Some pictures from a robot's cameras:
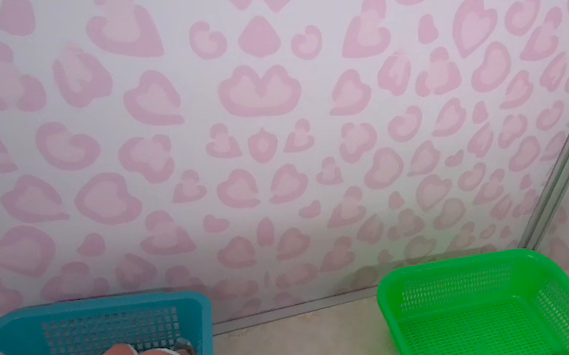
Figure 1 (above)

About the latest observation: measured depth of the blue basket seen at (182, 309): 66.9 centimeters.
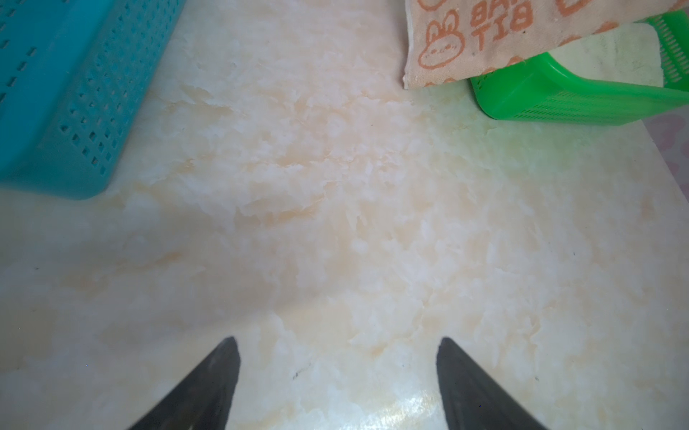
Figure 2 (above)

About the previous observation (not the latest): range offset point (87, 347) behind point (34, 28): 15.8 centimeters.
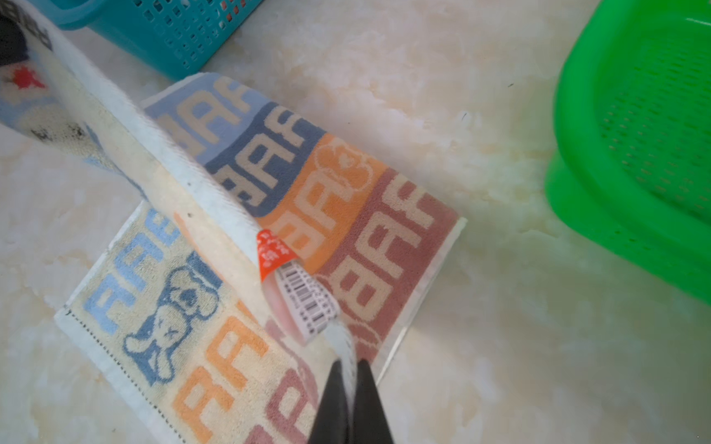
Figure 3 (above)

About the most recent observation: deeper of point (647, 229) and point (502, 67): Point (502, 67).
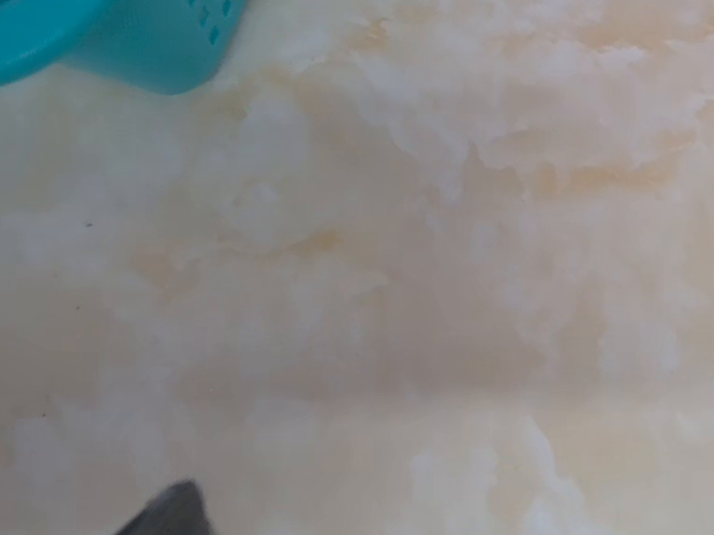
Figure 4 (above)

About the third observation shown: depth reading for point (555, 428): 17.8 centimeters.
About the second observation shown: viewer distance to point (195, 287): 18.5 centimeters.
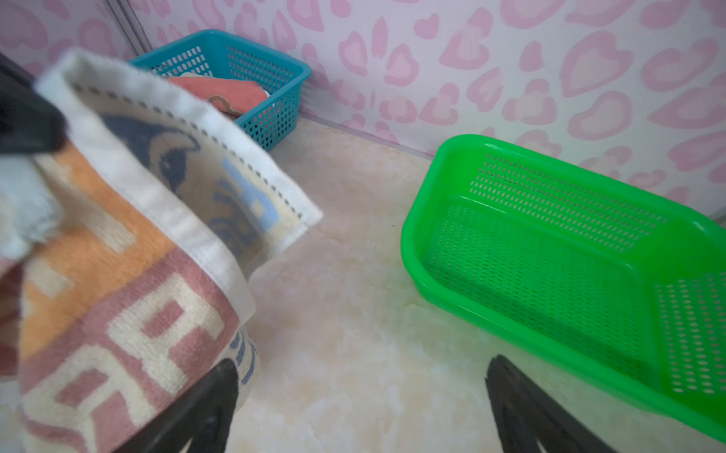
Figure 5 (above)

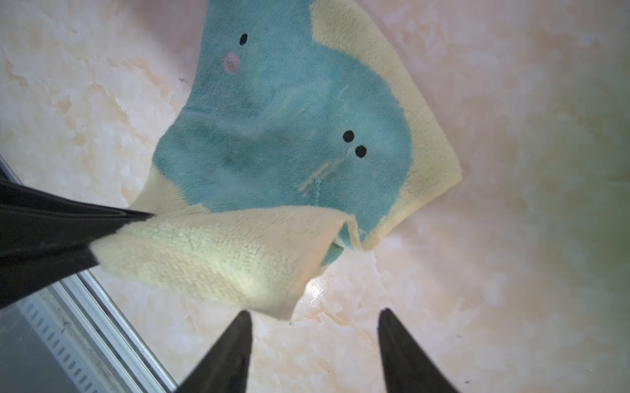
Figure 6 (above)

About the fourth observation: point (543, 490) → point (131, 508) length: 12.5 centimeters.
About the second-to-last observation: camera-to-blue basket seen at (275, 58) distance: 47.1 centimeters.
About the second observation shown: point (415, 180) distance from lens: 26.8 centimeters.
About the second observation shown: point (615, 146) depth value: 39.1 centimeters.
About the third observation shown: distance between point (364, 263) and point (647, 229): 15.1 centimeters.
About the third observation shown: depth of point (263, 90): 27.6 centimeters.
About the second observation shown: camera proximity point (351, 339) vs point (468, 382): Point (468, 382).
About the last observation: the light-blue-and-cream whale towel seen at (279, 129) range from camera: 17.4 centimeters.
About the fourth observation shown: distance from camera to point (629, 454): 19.0 centimeters.
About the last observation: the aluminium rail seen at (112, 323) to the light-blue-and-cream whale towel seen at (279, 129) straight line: 29.9 centimeters.
